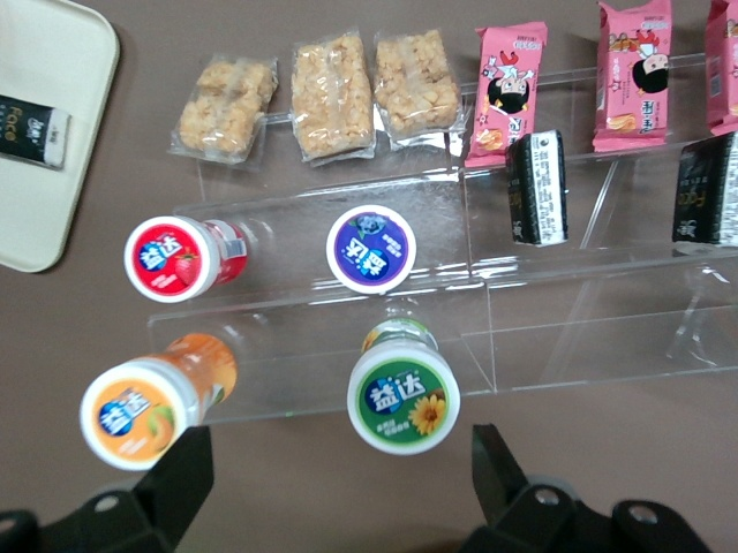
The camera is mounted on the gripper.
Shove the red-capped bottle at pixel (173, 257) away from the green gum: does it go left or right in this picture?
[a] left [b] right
a
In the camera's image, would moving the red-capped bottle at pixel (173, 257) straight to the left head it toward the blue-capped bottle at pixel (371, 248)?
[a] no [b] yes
a
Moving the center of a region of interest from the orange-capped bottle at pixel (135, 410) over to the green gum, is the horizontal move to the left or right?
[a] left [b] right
b
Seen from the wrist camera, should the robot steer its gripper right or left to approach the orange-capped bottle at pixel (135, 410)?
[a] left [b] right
a
